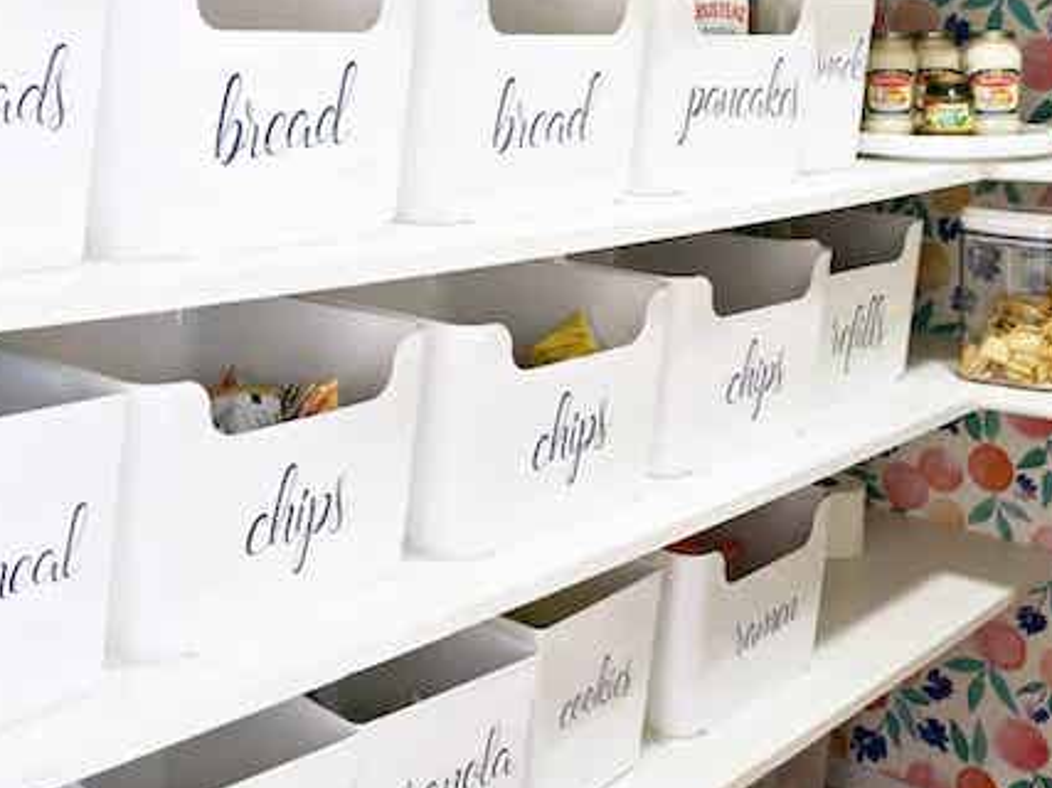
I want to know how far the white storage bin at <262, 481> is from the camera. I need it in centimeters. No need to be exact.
147 cm
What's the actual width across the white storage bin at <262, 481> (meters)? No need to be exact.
0.29 m
